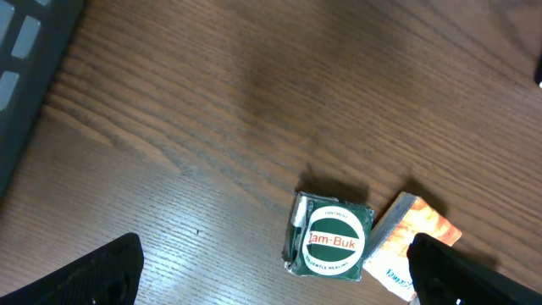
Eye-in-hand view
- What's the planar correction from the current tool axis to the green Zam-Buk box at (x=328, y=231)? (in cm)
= right 4.4, then down 7.7
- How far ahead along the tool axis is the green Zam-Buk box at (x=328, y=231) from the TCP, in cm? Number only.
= 9.5
